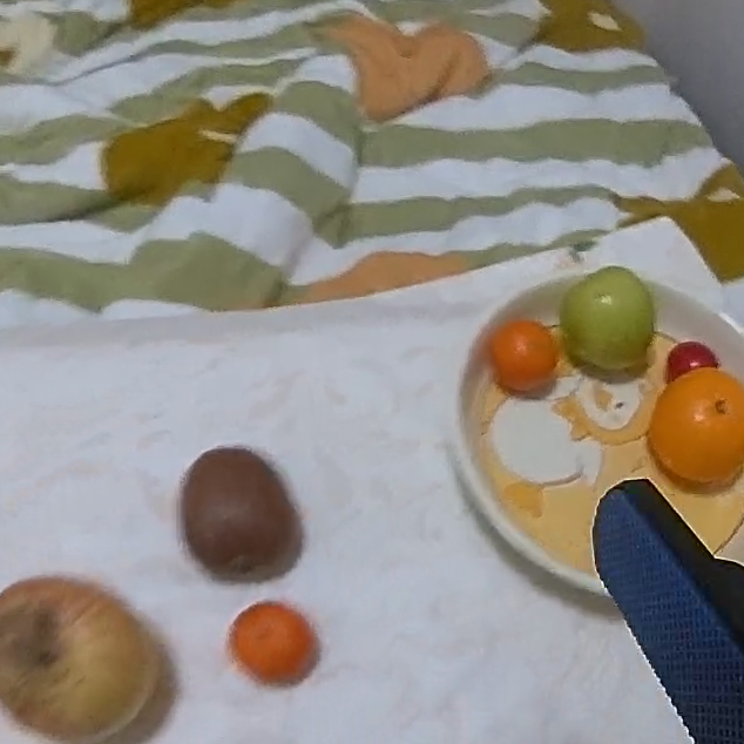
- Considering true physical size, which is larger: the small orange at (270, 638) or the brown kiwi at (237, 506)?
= brown kiwi
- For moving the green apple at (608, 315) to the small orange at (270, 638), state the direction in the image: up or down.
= down
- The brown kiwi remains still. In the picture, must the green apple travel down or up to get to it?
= down
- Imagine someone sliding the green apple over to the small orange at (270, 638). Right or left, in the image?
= left
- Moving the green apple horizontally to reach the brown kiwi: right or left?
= left
